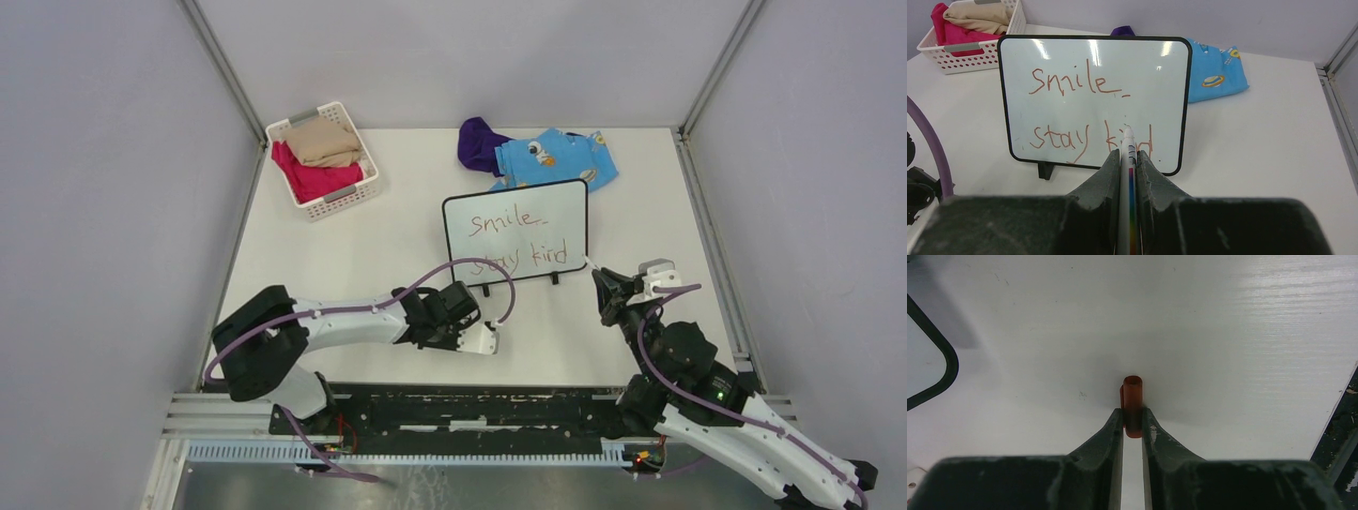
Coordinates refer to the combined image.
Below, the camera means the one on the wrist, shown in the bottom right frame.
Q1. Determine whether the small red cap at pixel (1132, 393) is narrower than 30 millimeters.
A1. Yes

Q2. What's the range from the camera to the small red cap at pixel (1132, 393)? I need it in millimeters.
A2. Around 131 millimeters

